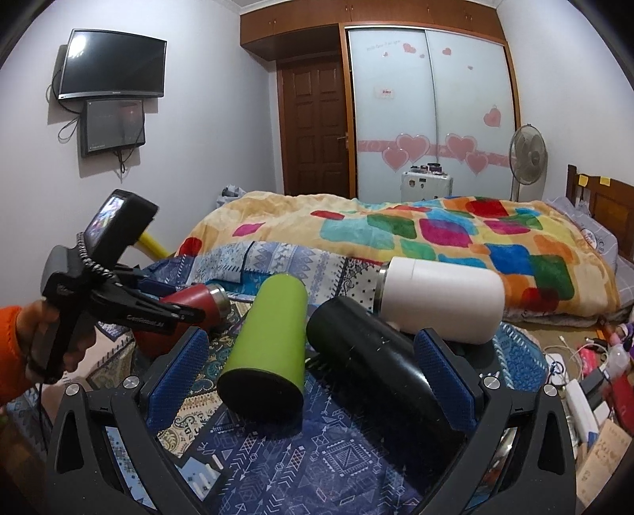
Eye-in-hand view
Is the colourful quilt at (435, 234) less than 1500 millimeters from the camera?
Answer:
Yes
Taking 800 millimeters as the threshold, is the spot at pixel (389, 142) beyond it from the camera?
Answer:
Yes
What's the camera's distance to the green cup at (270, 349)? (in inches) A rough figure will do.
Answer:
It's roughly 7 inches from the lens.
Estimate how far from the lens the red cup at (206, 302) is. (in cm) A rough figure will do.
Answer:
Roughly 27 centimeters.
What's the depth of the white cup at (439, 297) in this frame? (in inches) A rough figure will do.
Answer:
It's 8 inches away.
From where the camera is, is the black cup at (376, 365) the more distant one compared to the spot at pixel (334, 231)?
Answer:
No
